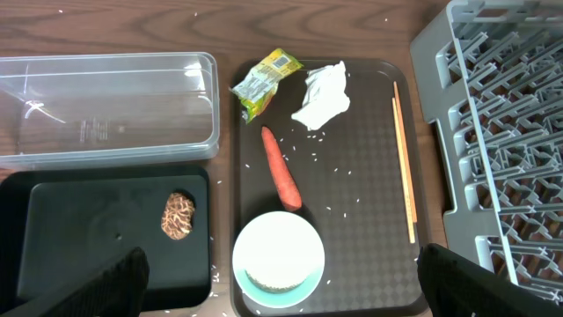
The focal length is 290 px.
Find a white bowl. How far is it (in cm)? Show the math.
Location: (277, 246)
Edge pixels: (232, 260), (324, 260)
Apparent size = 324 - 232 = 92 px
Real size ≈ 11.9 cm
Distance from the camera = focal length · real size / apparent size = 290 · 11.9 / 92 = 37.5 cm
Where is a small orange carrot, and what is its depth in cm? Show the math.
Location: (281, 167)
Edge pixels: (261, 129), (296, 210)
Apparent size = √((296 - 261)² + (210 - 129)²) = 88 px
Real size ≈ 13.5 cm
Distance from the camera = focal length · real size / apparent size = 290 · 13.5 / 88 = 44.5 cm
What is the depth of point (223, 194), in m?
0.429
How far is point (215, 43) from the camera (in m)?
0.492
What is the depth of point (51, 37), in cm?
46.8
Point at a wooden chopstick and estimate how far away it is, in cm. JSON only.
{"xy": [405, 158], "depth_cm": 46.8}
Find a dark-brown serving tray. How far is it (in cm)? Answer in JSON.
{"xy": [361, 255], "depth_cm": 42.5}
